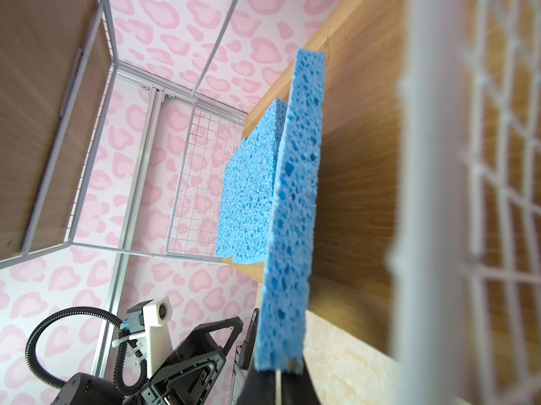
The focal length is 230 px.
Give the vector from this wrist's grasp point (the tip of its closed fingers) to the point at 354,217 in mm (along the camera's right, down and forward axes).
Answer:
(38, -44, 15)

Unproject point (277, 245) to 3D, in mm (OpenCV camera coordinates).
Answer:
(2, 13, 72)

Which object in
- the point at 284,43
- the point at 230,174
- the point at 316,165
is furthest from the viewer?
the point at 284,43

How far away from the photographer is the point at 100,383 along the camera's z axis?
29.0 cm

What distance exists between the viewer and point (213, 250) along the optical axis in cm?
76.2

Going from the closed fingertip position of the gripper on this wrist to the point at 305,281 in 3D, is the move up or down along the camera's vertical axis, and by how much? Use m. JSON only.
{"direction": "up", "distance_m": 0.028}

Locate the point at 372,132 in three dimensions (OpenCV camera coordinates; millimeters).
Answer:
(50, -32, 110)

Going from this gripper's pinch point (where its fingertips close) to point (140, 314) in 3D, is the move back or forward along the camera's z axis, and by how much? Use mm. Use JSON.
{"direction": "forward", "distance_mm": 211}

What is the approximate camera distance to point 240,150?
218 mm

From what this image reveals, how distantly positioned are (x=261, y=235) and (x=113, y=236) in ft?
2.116

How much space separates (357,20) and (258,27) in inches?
15.14

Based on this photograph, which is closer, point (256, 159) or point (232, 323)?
point (256, 159)

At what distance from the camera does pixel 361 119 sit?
0.378 ft

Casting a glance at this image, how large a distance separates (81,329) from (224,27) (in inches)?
30.00

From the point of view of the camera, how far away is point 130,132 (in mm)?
655

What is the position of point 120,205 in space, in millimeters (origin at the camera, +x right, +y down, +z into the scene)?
(-418, 7, 646)

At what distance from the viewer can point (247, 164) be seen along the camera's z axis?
0.197 meters

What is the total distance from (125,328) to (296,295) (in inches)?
13.52

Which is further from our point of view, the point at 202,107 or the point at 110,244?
the point at 202,107

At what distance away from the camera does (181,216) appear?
2.347 feet

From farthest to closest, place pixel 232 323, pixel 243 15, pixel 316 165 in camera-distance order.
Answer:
pixel 243 15 → pixel 232 323 → pixel 316 165

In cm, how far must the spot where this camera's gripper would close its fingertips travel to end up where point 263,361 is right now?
3.3

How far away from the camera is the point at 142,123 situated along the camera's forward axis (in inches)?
26.32

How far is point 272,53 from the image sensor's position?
0.499m

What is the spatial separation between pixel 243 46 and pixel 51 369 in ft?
2.827

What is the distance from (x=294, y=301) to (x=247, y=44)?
54.2 cm

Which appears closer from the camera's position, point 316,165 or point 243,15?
point 316,165
